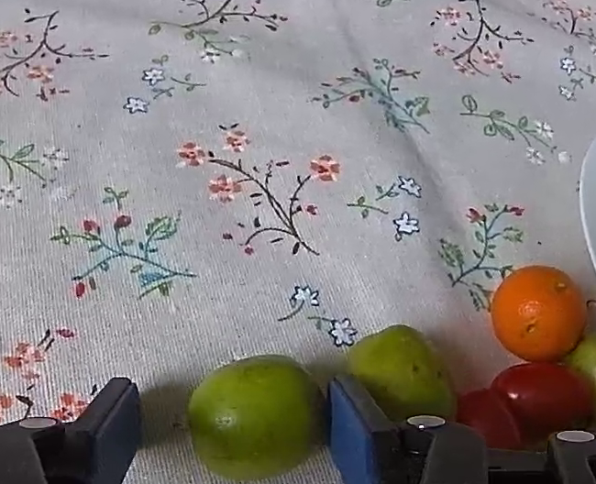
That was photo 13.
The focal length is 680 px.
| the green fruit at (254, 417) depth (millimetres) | 149 |
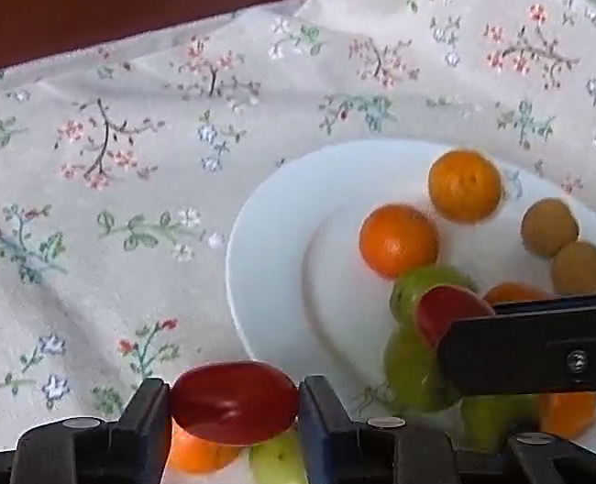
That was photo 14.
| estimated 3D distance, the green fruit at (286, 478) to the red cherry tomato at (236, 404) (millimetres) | 62 |
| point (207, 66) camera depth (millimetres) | 389 |
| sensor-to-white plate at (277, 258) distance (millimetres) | 273 |
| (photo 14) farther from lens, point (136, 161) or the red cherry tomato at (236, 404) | point (136, 161) |
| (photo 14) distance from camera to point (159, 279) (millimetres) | 266 |
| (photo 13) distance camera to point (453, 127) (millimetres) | 273 |
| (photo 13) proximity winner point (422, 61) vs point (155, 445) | point (155, 445) |
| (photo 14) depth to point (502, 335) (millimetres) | 151 |
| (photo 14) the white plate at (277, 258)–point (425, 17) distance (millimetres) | 249 |
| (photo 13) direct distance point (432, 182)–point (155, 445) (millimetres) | 139 |
